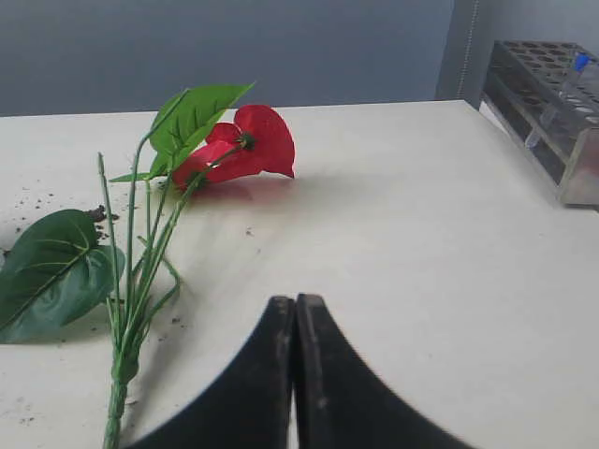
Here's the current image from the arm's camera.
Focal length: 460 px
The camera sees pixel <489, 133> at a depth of 0.631 m.
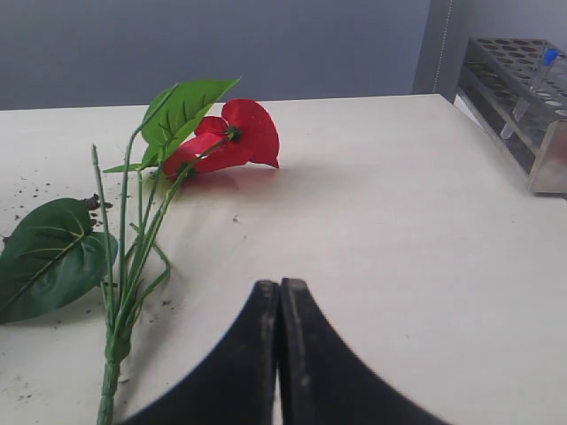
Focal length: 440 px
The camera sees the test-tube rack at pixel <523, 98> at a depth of 0.496 m.
